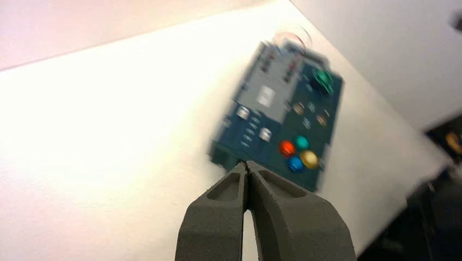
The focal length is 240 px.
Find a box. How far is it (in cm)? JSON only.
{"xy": [272, 109], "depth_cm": 49.9}
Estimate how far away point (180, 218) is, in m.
0.448
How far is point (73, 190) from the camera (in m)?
0.435
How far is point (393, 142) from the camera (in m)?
0.634
